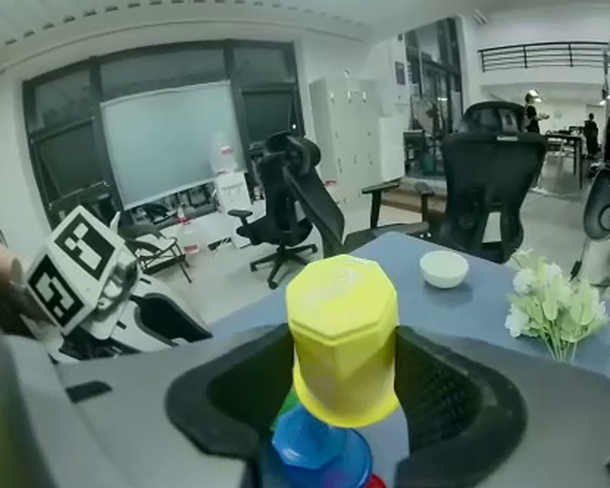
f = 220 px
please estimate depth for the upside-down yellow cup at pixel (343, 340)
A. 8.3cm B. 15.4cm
A.

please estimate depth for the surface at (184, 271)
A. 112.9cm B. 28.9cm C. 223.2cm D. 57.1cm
C.

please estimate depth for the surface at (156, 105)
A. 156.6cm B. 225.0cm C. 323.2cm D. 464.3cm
B.

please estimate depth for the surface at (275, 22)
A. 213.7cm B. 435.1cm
A.

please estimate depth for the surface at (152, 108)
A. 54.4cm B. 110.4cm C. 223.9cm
C.

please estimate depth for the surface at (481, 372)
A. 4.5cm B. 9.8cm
A.

